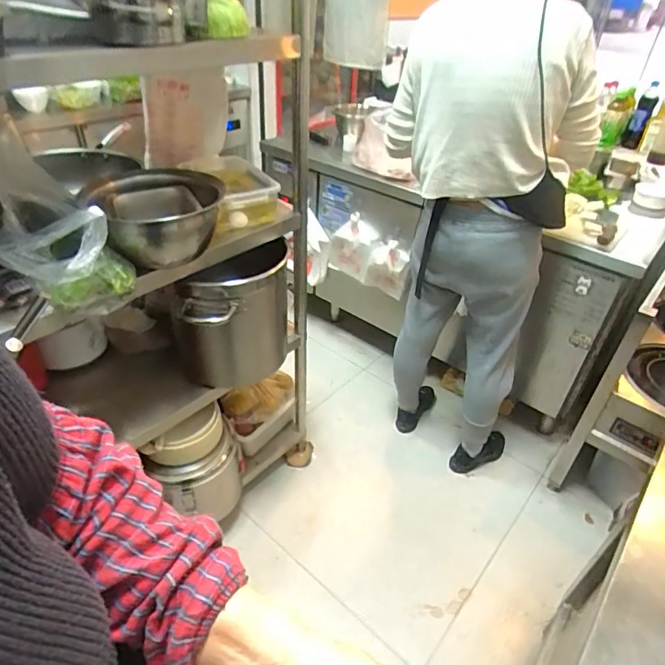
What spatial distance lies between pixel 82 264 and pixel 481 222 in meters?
0.91

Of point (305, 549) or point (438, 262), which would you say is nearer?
point (438, 262)

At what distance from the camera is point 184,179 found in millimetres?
1001

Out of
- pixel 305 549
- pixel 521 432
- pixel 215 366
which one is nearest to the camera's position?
pixel 215 366

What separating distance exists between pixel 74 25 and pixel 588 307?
1.40 meters

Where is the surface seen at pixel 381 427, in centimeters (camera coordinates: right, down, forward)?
(19.6, 37.8, 188.0)

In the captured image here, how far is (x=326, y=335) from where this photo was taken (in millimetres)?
2308

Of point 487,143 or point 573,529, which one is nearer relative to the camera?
point 487,143

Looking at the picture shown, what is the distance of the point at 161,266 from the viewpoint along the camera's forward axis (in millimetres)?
921

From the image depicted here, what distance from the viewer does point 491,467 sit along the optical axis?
5.595ft

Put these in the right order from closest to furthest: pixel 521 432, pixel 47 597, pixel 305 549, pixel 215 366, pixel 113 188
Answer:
pixel 47 597
pixel 113 188
pixel 215 366
pixel 305 549
pixel 521 432

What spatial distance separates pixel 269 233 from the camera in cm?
113.7

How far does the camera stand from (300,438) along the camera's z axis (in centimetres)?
171.4

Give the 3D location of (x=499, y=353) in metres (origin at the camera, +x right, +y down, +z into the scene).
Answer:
(0.497, 0.061, 1.407)

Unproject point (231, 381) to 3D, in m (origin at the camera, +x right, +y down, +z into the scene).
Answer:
(-0.257, 0.124, 1.205)

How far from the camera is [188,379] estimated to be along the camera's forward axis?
1257mm

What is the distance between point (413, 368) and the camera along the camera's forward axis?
5.314 feet

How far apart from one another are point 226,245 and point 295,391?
2.228ft

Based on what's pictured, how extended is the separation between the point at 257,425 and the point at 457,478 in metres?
0.73

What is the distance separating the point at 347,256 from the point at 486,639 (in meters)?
1.38

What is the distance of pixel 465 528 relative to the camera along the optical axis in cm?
150.6

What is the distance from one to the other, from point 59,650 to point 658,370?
1.69 meters

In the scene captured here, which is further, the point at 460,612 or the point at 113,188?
the point at 460,612
